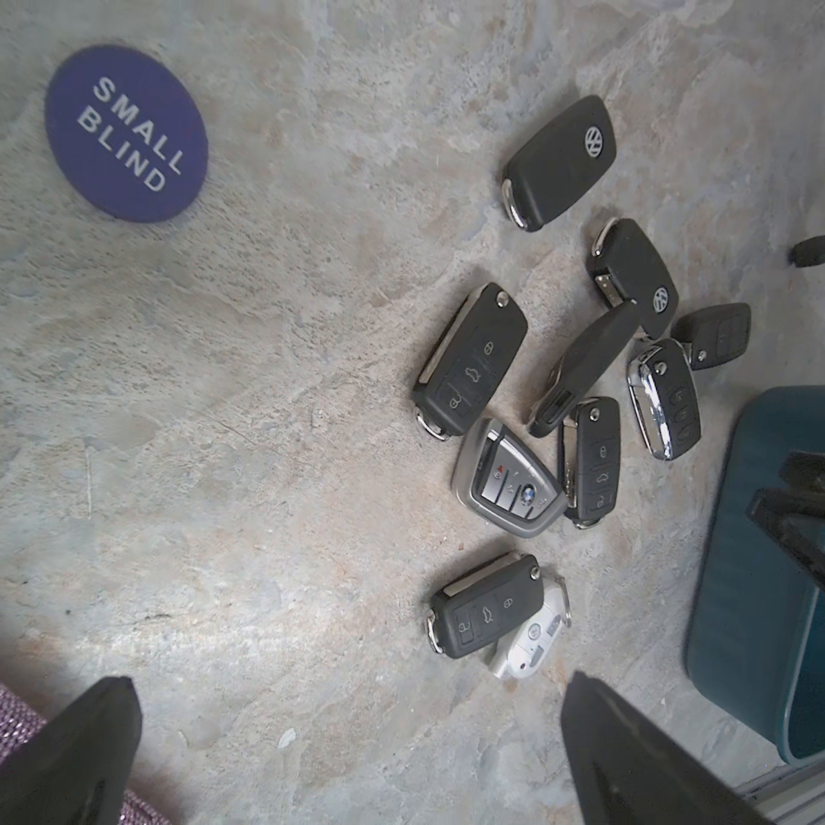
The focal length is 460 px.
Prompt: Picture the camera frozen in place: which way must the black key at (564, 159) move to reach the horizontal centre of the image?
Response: left

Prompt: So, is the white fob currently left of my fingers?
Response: nope

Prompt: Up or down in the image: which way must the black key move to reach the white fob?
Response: down

